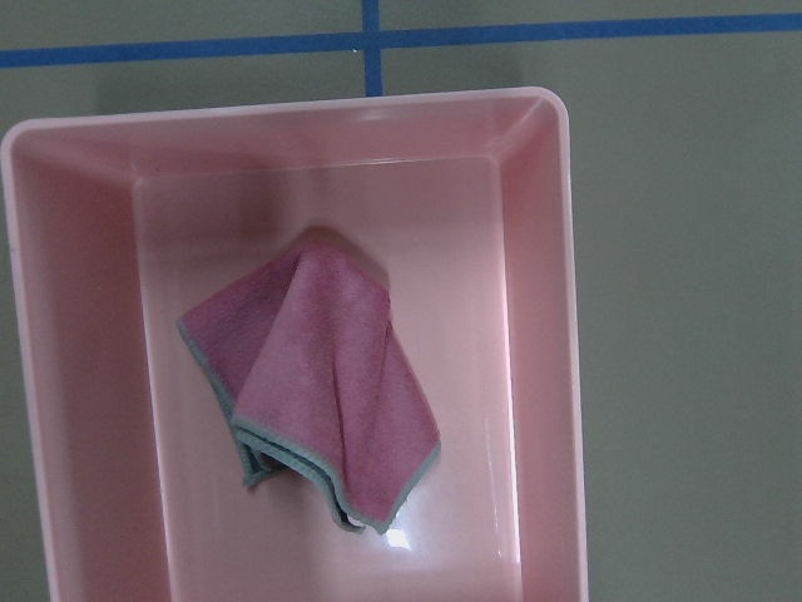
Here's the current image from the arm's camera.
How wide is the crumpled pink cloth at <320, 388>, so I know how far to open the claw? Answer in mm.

110 mm.

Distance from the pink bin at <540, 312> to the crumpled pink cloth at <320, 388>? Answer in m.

0.122 m.

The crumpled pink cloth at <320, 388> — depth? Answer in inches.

12.1 in.

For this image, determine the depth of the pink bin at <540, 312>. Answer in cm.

29.8 cm.

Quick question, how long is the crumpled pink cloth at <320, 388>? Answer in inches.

6.9 in.

